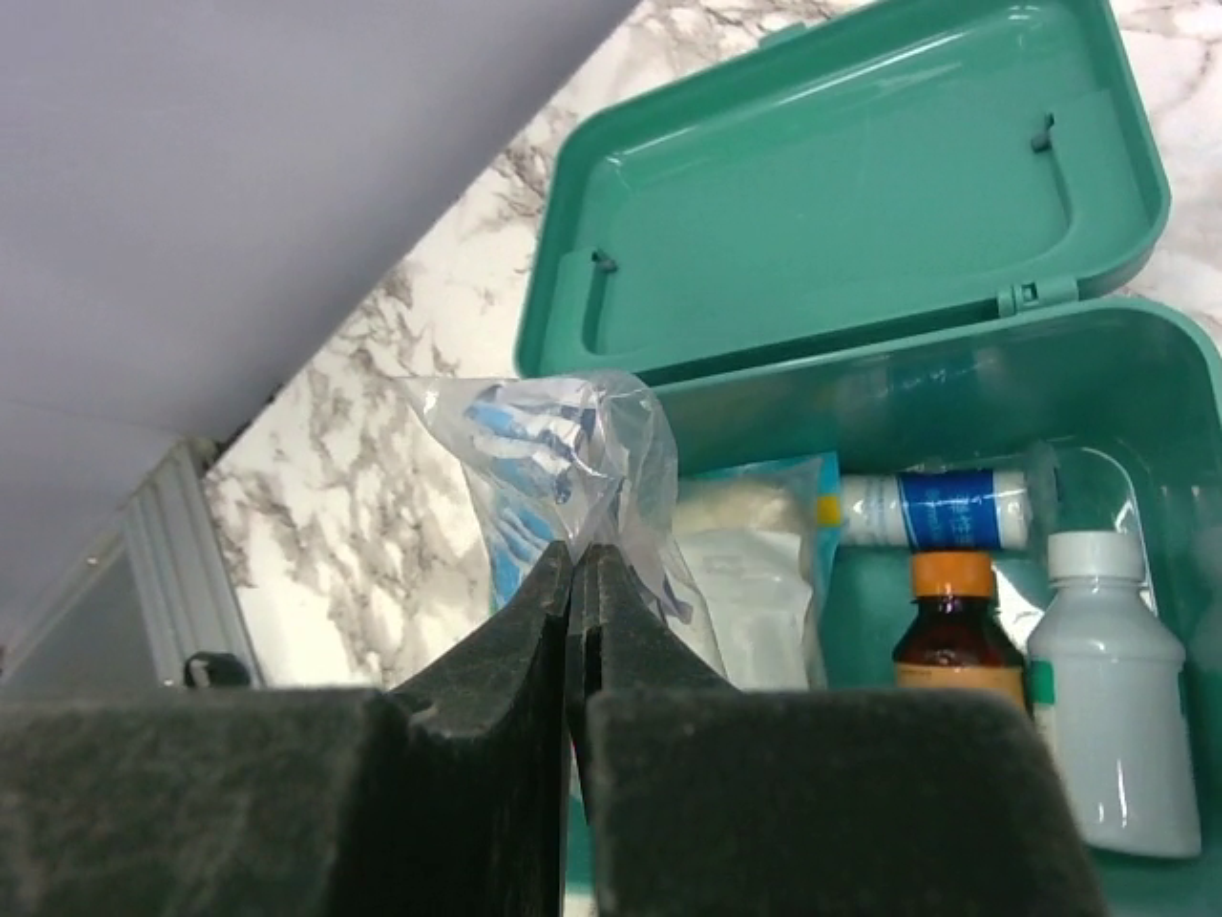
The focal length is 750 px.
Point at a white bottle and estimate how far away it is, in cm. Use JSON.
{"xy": [1104, 658], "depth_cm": 23.7}
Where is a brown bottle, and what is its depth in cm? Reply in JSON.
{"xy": [951, 648], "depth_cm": 26.2}
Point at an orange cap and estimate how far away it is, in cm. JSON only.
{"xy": [940, 572], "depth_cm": 27.5}
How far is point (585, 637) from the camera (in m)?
0.095
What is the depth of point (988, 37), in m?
0.282
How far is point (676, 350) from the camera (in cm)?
27.0
